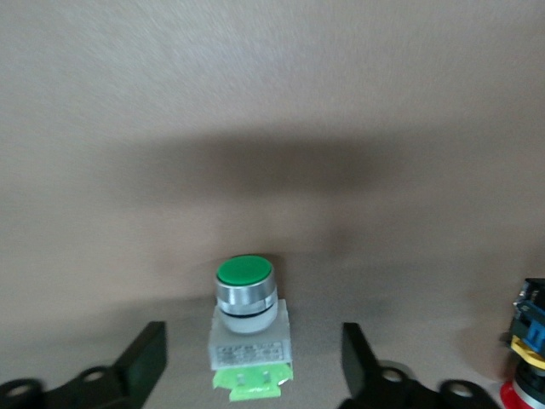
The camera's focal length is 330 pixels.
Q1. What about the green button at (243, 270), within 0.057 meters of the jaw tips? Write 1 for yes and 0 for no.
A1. 1

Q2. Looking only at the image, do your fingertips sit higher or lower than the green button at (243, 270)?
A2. lower

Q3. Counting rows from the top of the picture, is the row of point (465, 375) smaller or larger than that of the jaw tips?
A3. larger

